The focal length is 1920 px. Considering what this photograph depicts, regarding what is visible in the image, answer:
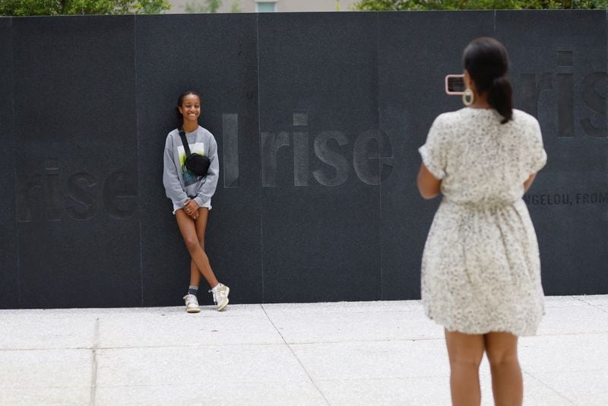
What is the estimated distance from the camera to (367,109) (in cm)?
1766

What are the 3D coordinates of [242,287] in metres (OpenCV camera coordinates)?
(-0.56, 0.77, 17.62)

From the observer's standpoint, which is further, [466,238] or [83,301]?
[83,301]

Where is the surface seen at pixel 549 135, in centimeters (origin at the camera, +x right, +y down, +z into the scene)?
(230, -63, 1803)

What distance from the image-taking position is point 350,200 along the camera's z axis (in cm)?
1770

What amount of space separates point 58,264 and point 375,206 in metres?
2.95

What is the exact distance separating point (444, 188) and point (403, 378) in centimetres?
390

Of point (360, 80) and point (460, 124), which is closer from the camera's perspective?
point (460, 124)

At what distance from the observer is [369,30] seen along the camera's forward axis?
17.6 m

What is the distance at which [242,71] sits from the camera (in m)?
17.4

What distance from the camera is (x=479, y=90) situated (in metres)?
8.32

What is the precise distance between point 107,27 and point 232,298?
2713mm

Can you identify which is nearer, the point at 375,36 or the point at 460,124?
the point at 460,124

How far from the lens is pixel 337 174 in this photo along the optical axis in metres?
17.6

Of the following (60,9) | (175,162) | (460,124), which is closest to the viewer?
(460,124)

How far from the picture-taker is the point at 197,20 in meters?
17.4

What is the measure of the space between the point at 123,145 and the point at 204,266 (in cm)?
139

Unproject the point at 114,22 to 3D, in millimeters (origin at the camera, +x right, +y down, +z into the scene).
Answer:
(-1698, -1616, 17219)

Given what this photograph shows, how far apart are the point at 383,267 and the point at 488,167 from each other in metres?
9.65

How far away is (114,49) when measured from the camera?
17.2 meters

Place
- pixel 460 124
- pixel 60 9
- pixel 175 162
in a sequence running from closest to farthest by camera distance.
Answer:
pixel 460 124 < pixel 175 162 < pixel 60 9

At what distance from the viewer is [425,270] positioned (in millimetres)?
8539

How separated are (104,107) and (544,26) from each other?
4179mm
